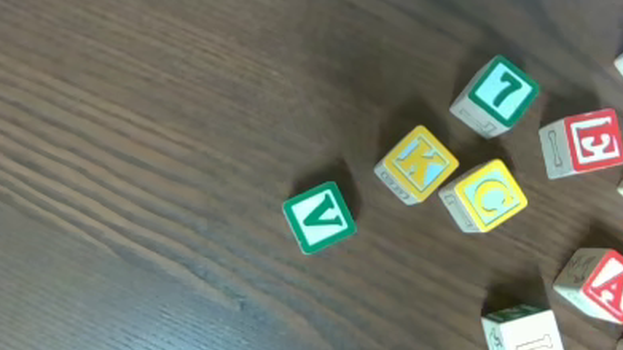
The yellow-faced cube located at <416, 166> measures 0.034 metres across.
